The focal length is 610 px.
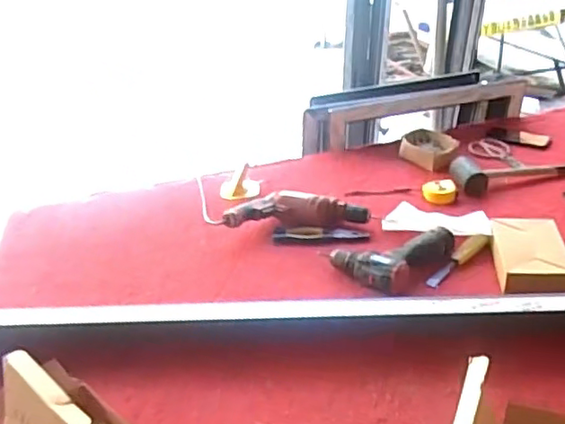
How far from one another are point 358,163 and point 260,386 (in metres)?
0.770

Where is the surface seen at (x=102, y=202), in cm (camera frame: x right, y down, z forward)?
(-42.2, -2.2, 144.8)

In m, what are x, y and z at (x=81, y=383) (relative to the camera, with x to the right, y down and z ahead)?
(-0.280, 0.238, 0.860)

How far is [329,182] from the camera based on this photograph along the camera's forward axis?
145.0 cm

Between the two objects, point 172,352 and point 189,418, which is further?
point 172,352

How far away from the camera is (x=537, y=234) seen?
1108mm

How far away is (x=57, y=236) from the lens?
131.7cm

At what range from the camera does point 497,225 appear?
1.156m

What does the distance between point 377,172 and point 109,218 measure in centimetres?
63.4

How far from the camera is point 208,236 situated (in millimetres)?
1248

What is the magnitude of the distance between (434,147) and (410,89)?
1.092 ft

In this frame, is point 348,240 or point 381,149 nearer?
point 348,240

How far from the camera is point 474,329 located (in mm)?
870

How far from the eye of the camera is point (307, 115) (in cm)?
162.1

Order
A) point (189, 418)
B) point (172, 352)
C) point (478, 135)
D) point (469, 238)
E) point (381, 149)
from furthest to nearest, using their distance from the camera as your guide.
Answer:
point (478, 135)
point (381, 149)
point (469, 238)
point (172, 352)
point (189, 418)

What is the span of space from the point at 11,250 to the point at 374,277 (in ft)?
2.432

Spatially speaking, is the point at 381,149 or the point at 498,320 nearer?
the point at 498,320

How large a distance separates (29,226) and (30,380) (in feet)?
2.318

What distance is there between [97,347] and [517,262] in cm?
71.6

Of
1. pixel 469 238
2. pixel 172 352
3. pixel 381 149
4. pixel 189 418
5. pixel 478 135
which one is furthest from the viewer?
pixel 478 135

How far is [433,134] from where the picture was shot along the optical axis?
5.092ft

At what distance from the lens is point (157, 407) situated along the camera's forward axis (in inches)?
34.06

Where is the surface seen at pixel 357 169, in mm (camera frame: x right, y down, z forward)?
(186, -105, 1503)
